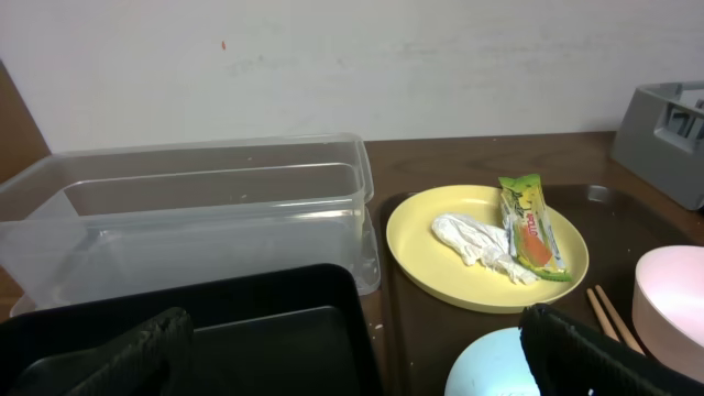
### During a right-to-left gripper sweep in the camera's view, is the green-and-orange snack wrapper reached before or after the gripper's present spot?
before

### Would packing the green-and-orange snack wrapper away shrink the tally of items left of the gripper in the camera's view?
no

